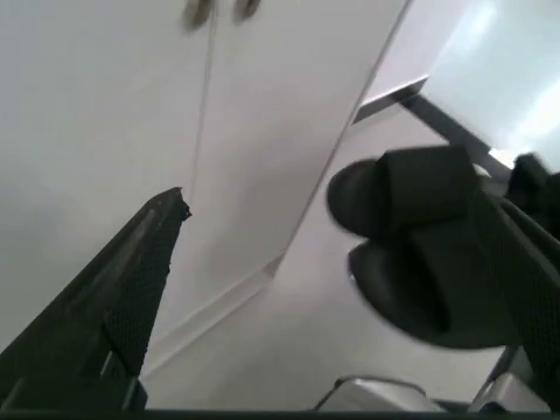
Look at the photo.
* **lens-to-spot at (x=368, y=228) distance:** 0.330 metres
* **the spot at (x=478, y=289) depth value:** 0.285 metres
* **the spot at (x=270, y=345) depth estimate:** 0.789 metres
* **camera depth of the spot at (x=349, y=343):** 0.831 metres
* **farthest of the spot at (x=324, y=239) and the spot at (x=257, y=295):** The spot at (x=324, y=239)
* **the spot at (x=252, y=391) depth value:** 0.723 metres
